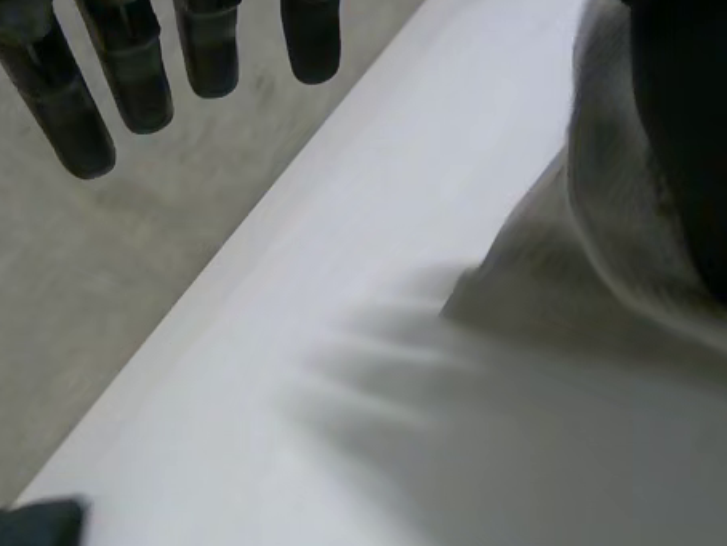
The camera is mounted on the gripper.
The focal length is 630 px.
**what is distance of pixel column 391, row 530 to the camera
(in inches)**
6.6

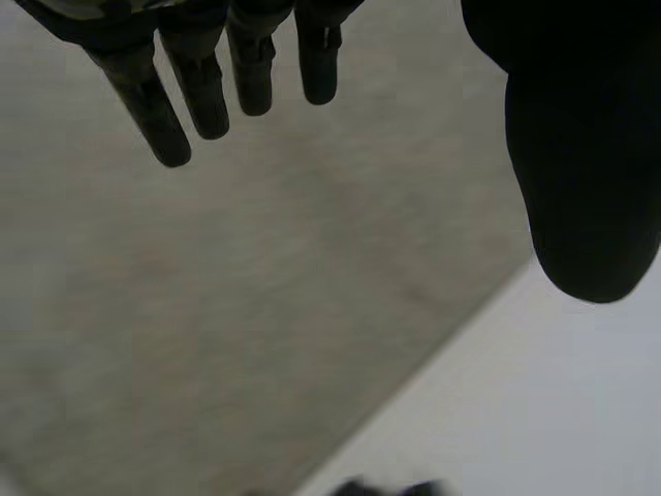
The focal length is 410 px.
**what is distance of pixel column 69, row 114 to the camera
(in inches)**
22.7

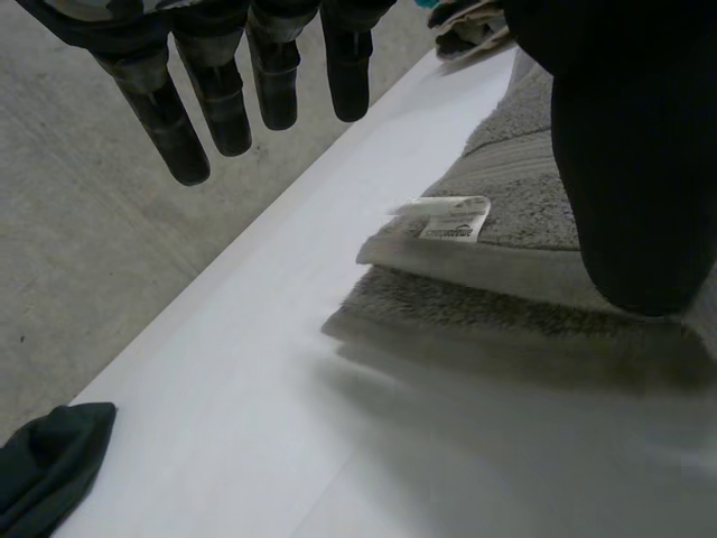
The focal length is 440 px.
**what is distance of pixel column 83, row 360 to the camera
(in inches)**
23.7

